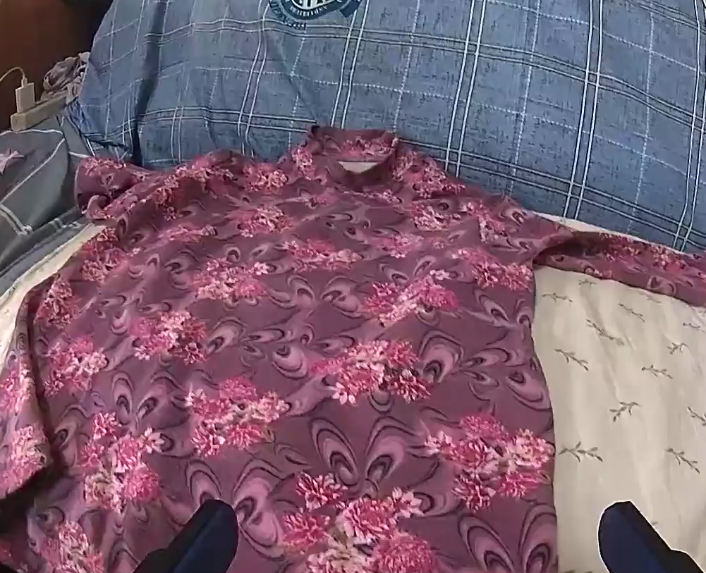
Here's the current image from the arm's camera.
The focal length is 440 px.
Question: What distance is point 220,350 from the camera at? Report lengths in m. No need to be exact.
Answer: Approximately 0.26 meters.

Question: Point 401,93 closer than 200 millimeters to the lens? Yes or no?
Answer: No.

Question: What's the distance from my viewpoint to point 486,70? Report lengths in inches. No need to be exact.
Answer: Approximately 18 inches.

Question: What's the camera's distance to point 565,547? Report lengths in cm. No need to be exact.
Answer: Approximately 16 centimeters.

